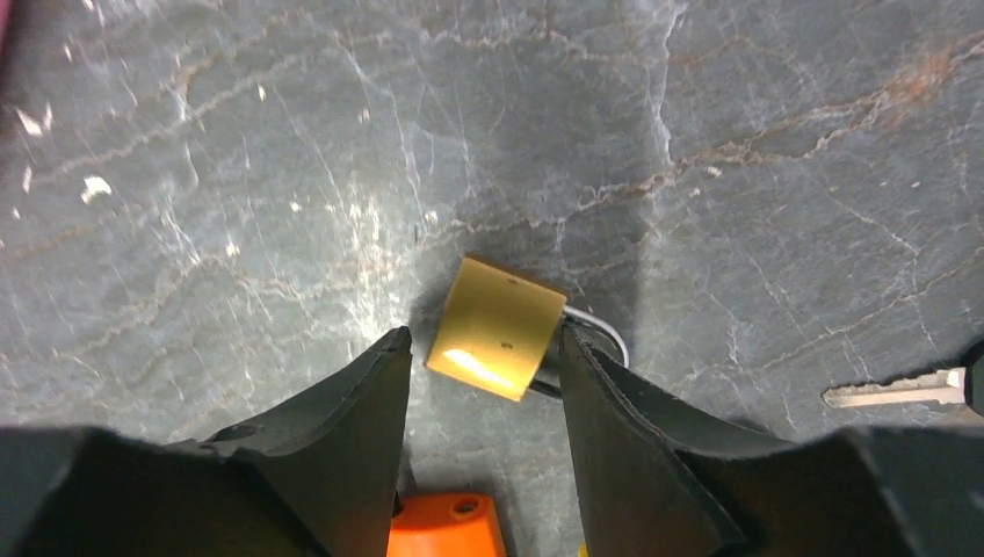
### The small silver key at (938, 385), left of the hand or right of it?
Easy: right.

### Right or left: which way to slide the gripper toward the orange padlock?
I'm going with left.

